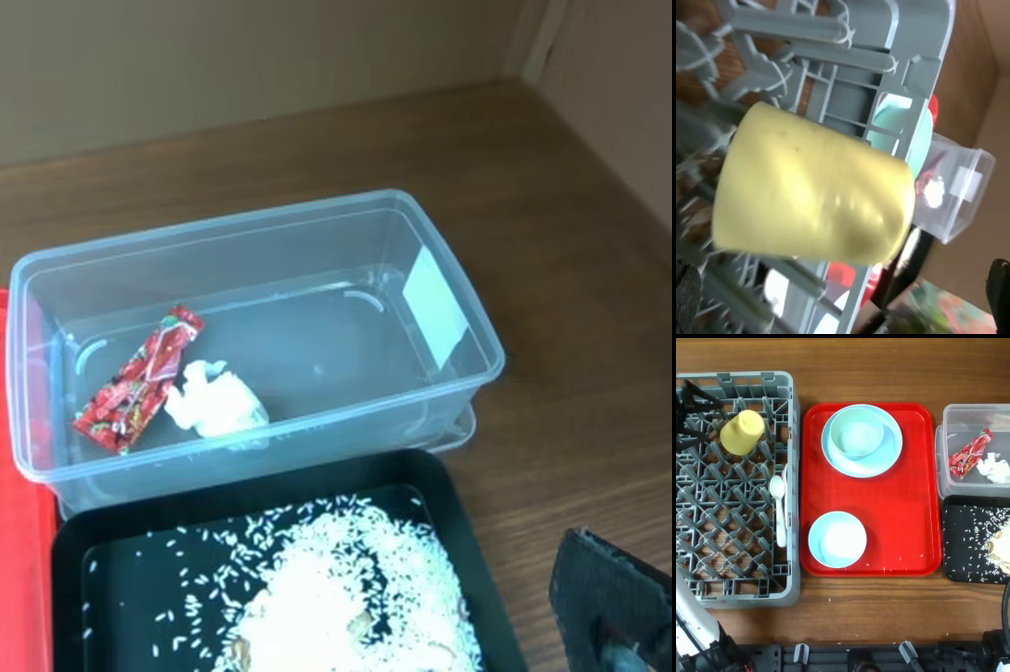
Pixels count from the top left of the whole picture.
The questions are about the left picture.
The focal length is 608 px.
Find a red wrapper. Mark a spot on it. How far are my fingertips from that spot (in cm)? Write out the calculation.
Where the fingertips would meet: at (260, 556), depth ~ 9.5 cm
Red wrapper: at (137, 385), depth ~ 47.3 cm
Forward = object depth - fingertip depth = 47.3 - 9.5 = 37.8 cm
Right of the fingertips ~ -9.7 cm
Down from the fingertips ~ 0.5 cm
Straight-line distance = sqrt(forward**2 + right**2 + down**2) = sqrt(37.8**2 + (-9.7)**2 + 0.5**2) = 39.0 cm
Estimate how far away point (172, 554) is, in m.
0.416
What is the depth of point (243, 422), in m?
0.438
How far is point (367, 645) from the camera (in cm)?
38.2
